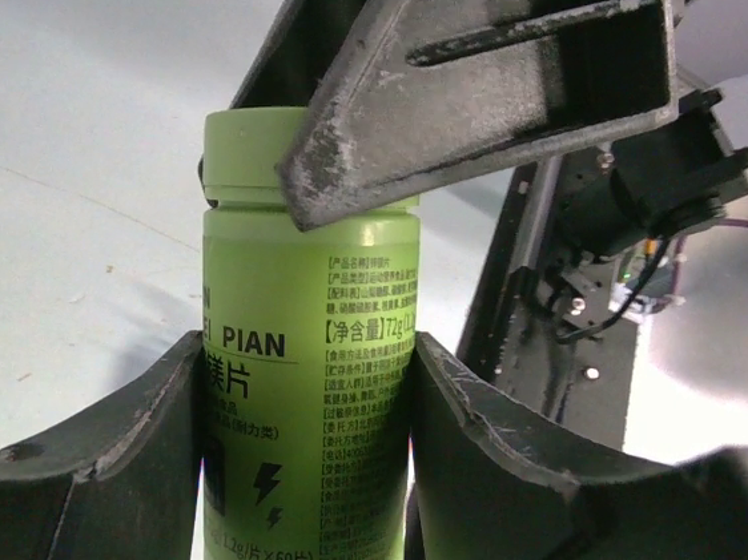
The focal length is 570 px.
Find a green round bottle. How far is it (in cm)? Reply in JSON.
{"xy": [310, 293], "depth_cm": 11.2}
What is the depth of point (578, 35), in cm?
11.4
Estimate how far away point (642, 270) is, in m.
0.495
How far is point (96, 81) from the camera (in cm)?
41.1
